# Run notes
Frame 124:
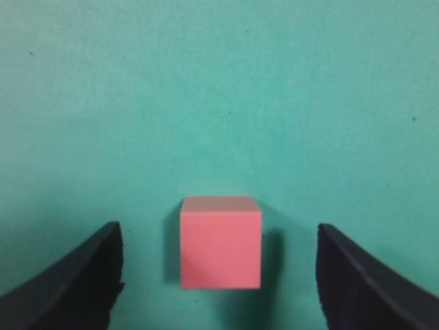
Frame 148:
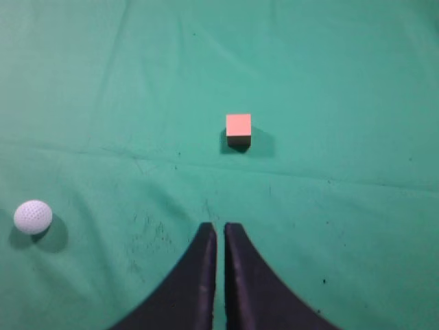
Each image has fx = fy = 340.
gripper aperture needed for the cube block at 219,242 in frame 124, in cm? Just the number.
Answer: 3.4
